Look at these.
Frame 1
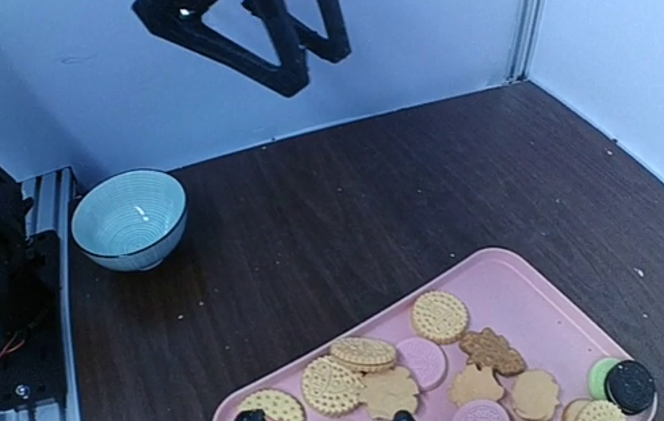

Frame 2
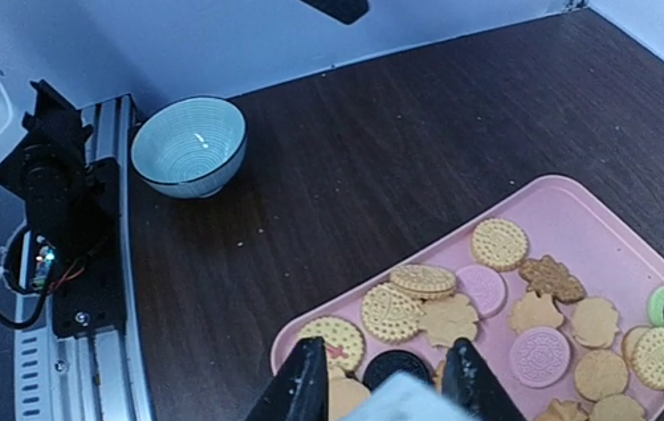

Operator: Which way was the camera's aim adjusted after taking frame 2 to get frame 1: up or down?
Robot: up
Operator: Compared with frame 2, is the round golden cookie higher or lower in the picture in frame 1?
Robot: lower
